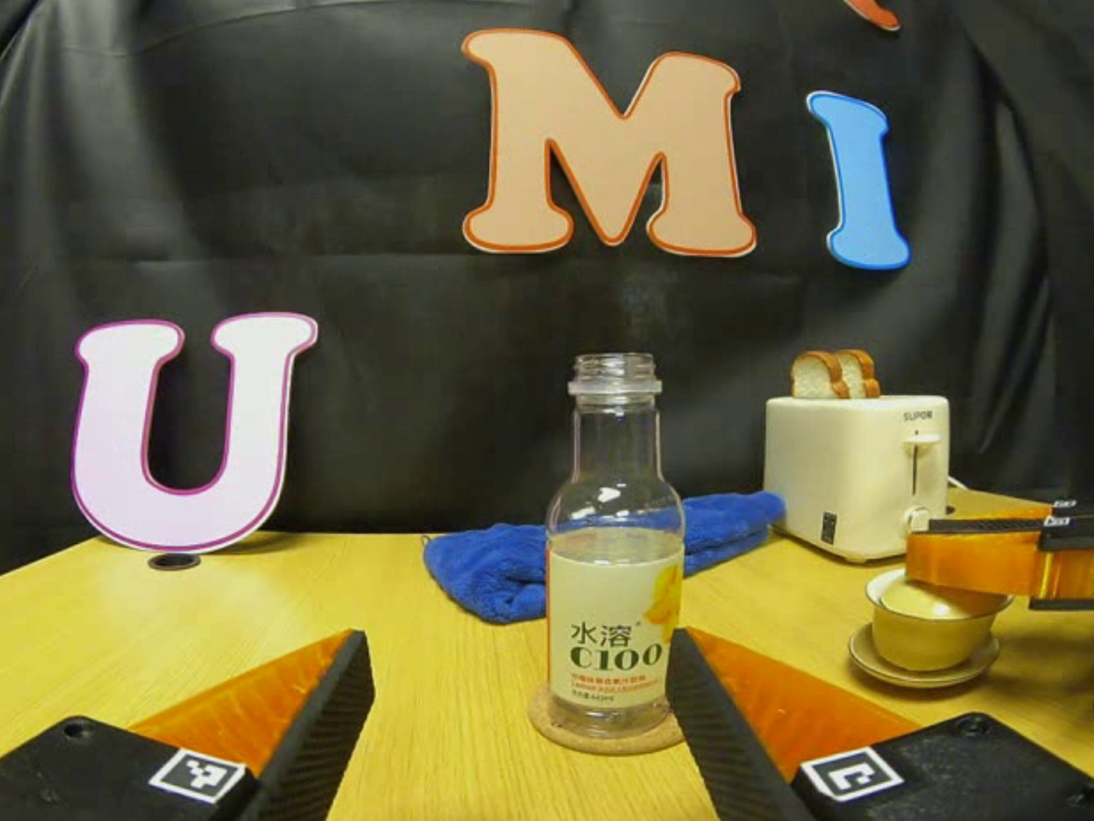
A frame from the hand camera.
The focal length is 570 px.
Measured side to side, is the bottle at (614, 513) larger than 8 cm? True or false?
False.
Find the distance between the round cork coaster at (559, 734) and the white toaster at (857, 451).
Estimated: 35.3 cm.
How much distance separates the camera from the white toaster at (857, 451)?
Its depth is about 41.4 cm.
